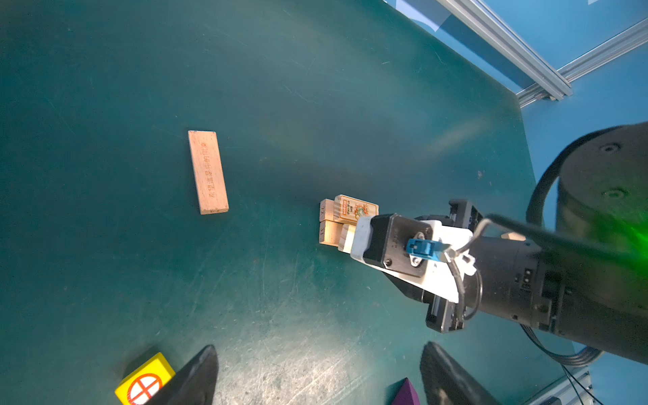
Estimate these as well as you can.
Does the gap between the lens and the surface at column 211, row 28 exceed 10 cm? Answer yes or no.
Yes
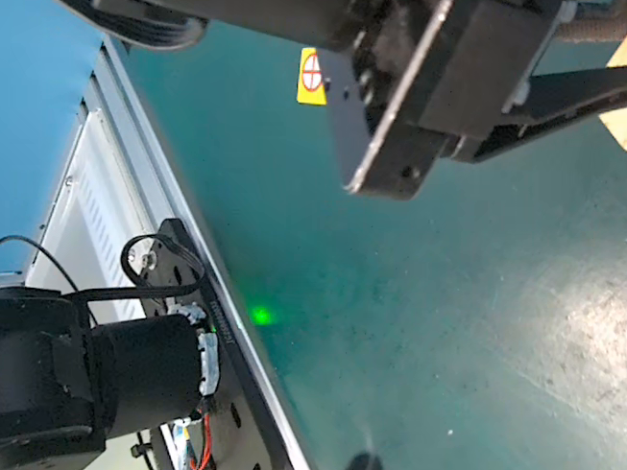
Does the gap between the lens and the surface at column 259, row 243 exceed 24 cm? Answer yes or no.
Yes
